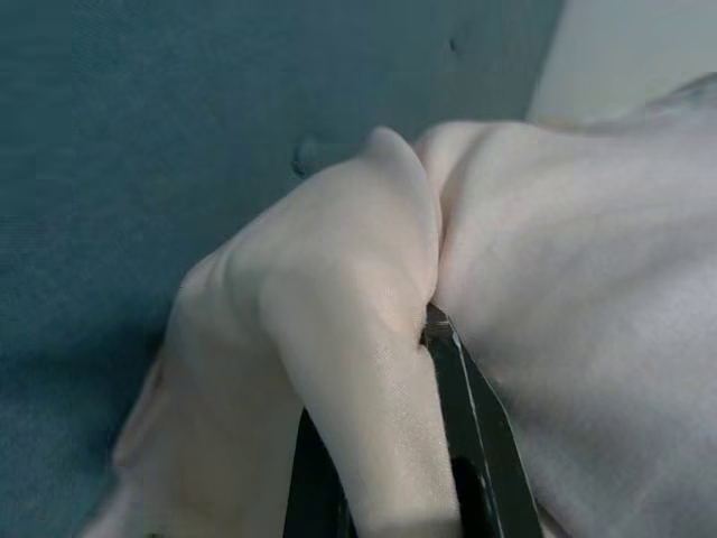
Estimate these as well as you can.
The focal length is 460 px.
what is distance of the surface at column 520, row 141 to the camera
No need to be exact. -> 12 centimetres
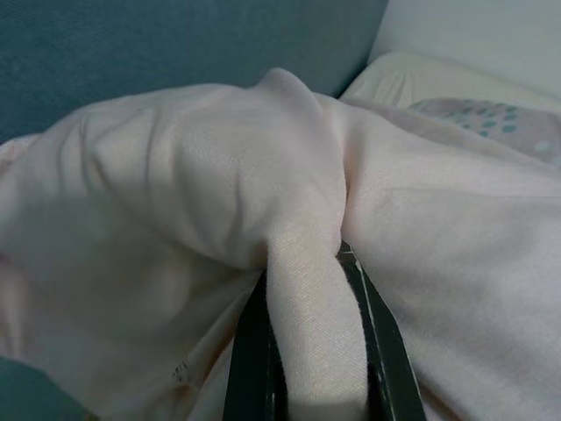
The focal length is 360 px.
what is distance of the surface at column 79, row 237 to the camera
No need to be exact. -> 12 centimetres
